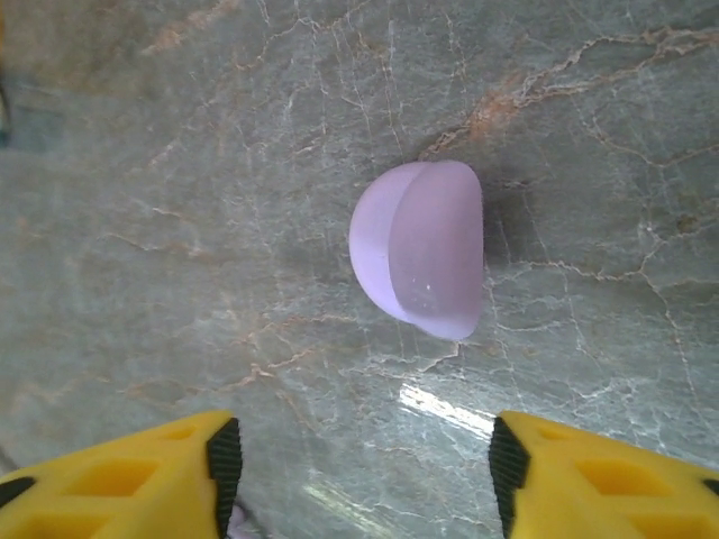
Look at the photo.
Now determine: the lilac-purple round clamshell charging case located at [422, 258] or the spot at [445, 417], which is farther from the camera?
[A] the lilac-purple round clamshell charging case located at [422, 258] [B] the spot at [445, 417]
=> B
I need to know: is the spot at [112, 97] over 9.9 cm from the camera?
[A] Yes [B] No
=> A
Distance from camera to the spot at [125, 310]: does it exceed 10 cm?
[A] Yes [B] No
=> A
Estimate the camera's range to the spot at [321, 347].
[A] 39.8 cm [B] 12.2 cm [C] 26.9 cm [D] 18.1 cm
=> D
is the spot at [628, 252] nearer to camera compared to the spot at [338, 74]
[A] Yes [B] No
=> A
